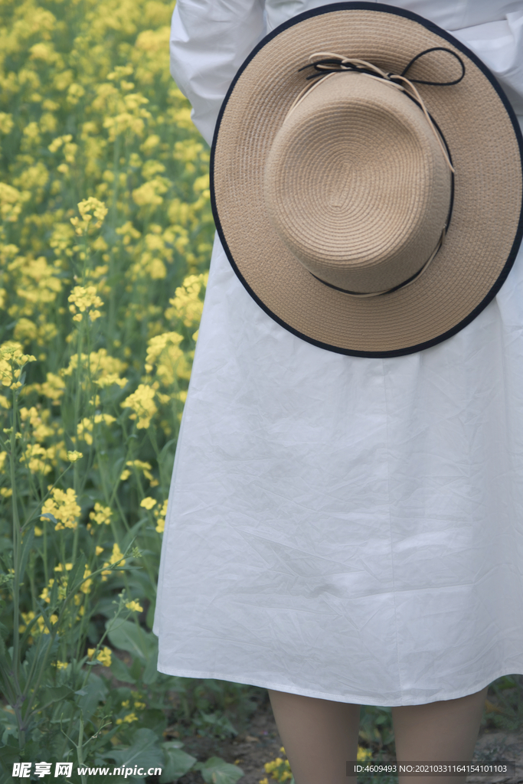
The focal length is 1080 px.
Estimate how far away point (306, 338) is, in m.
1.05
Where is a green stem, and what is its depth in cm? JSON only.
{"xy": [15, 572], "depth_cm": 120.6}
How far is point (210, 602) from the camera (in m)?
1.11
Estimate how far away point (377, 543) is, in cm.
104.2
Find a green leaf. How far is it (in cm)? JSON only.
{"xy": [139, 751], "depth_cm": 134.3}
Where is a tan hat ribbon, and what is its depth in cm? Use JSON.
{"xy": [407, 89], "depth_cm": 98.2}
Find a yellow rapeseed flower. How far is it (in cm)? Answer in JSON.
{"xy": [141, 405], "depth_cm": 142.0}
